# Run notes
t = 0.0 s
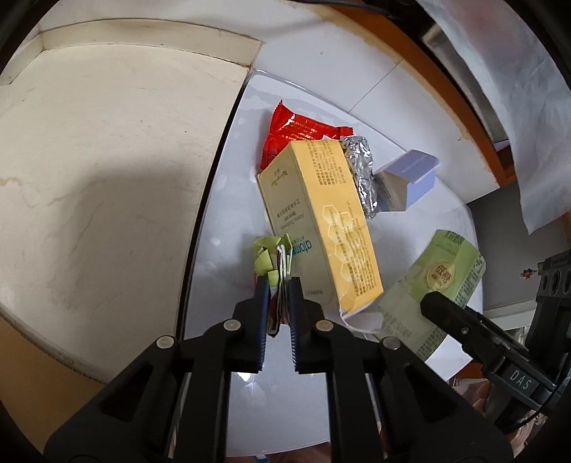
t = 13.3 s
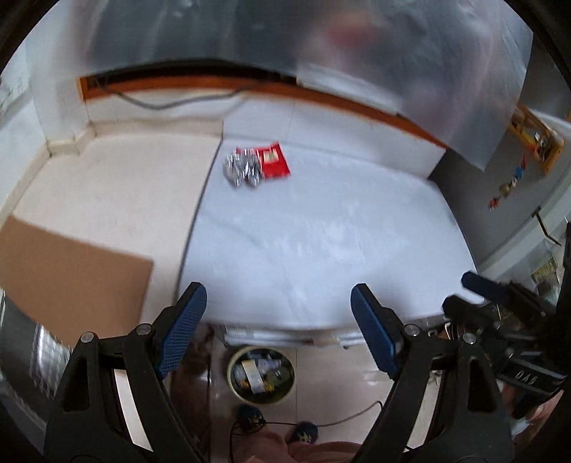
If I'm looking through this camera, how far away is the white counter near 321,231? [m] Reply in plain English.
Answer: From the viewpoint of this photo, the white counter near 321,231 is 0.378 m away.
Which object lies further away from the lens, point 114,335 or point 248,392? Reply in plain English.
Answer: As for point 114,335 and point 248,392, the farther away is point 248,392.
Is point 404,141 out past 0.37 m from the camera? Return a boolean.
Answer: true
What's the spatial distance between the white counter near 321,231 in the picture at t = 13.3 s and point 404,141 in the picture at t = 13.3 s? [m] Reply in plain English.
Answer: The straight-line distance between the white counter near 321,231 in the picture at t = 13.3 s and point 404,141 in the picture at t = 13.3 s is 0.364 m.
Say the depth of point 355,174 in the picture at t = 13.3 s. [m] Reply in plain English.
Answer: The distance between the lens and point 355,174 in the picture at t = 13.3 s is 0.505 m.
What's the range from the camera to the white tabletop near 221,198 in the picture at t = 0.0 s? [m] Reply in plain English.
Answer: Relative to the camera, the white tabletop near 221,198 in the picture at t = 0.0 s sits at a depth of 0.151 m.
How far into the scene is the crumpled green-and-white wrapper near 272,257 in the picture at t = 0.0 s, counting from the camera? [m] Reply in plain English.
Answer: The photo places the crumpled green-and-white wrapper near 272,257 in the picture at t = 0.0 s at a depth of 0.128 m.
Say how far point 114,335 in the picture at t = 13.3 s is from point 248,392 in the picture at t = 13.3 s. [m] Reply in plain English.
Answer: The 3D distance between point 114,335 in the picture at t = 13.3 s and point 248,392 in the picture at t = 13.3 s comes to 0.708 m.
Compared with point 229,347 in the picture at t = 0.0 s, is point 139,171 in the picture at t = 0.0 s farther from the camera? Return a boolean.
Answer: true
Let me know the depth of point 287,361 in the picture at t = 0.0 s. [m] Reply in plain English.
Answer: The distance between the lens and point 287,361 in the picture at t = 0.0 s is 0.135 m.
